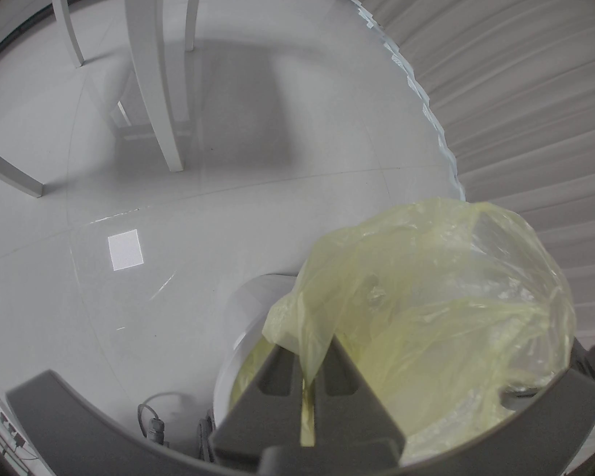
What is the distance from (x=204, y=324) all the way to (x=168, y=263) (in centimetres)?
12.7

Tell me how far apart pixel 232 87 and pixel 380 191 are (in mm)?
497

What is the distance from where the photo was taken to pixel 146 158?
28.1cm

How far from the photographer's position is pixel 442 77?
665mm

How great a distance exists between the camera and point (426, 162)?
69.4cm

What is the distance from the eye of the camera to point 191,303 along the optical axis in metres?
0.305

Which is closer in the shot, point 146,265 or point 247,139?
point 146,265

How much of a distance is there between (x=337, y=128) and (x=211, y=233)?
0.440 meters

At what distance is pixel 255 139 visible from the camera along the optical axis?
37.9 centimetres

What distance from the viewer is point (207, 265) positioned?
32.3 cm

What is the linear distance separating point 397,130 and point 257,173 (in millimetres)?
617

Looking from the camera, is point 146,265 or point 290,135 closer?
point 146,265

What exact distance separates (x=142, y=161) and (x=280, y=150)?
0.293 metres

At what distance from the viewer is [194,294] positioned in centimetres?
30.9

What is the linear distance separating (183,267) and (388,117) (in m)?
0.833

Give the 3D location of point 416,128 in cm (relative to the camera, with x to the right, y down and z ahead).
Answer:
(56.7, -51.0, 70.7)

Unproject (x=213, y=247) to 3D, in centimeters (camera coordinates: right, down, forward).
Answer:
(-15.4, 1.9, 33.1)

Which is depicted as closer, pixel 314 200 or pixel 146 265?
pixel 146 265

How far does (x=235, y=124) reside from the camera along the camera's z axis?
361mm

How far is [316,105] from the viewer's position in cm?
46.1

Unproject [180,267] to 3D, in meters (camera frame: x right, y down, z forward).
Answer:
(-0.208, 0.055, 0.303)

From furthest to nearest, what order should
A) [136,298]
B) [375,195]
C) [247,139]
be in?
[375,195] → [247,139] → [136,298]

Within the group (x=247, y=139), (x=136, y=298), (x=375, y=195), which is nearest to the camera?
(x=136, y=298)
